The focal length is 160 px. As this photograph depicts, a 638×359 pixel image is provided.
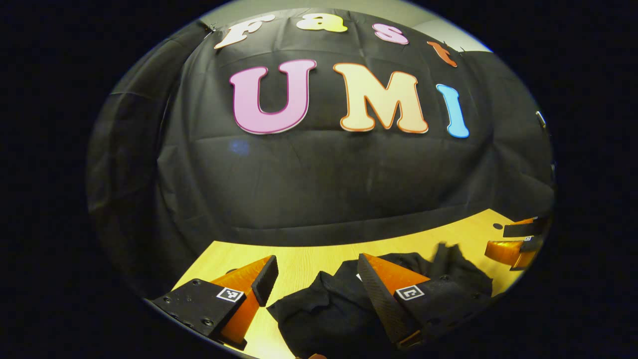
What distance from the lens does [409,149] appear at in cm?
46.3

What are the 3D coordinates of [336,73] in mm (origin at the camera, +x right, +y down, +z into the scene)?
(59, -403, 400)

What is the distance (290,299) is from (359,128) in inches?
20.06

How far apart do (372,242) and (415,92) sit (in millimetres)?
599

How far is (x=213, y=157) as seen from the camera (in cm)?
44.0

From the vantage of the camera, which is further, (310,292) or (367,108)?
(367,108)

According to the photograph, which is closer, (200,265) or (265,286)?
(265,286)

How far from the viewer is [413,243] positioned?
1.100 ft

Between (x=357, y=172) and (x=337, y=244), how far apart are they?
289mm

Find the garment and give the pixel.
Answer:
(324, 314)

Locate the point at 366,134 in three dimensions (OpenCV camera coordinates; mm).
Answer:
(145, -162, 451)

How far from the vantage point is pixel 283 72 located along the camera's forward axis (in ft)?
1.295

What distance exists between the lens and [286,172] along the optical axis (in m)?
0.465

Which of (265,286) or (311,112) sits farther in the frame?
(311,112)

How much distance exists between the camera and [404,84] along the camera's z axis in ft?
1.339

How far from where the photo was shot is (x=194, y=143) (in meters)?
0.426

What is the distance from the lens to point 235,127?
0.431m

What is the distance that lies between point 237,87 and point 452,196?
99.5cm
